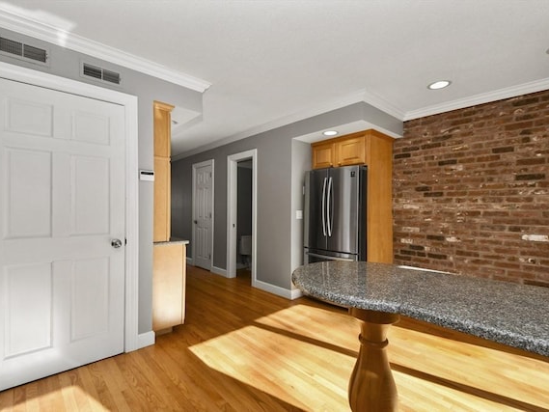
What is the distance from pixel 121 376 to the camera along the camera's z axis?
6.62 ft

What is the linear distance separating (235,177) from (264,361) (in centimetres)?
324

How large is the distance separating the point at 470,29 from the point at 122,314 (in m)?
3.31

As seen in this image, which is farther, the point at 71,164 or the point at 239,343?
the point at 239,343

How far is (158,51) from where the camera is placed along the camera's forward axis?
7.38 ft

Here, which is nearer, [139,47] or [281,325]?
[139,47]

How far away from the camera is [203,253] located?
5602mm

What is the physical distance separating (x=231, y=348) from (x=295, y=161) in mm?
2430

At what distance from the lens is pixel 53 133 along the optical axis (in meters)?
2.02

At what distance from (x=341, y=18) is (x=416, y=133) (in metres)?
2.25

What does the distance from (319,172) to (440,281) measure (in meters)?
2.61

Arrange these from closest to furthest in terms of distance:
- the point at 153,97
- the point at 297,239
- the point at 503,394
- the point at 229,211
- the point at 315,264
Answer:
1. the point at 315,264
2. the point at 503,394
3. the point at 153,97
4. the point at 297,239
5. the point at 229,211

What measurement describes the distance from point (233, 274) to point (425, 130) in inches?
141

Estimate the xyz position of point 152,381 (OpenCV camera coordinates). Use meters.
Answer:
(-0.83, 1.21, 1.97)

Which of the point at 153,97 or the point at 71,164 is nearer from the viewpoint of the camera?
the point at 71,164

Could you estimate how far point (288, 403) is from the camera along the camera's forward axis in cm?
178

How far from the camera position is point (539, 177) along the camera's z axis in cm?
276

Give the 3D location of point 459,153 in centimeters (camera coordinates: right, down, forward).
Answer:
(208, -59, 326)

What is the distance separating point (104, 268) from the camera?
7.35 feet

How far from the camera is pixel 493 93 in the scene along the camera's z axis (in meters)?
2.97

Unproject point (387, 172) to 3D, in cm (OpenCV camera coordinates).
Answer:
(147, -44, 376)

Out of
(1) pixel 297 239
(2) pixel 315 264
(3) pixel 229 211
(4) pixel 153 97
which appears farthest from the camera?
(3) pixel 229 211

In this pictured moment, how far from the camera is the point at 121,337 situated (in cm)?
232
